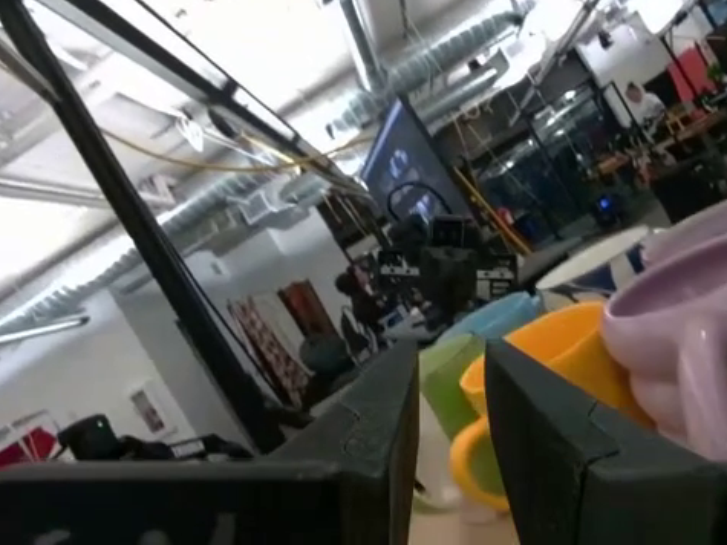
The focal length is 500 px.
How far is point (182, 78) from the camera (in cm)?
233.9
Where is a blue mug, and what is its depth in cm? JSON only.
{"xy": [602, 267], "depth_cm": 29.9}
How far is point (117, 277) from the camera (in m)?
5.043
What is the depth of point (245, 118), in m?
3.052
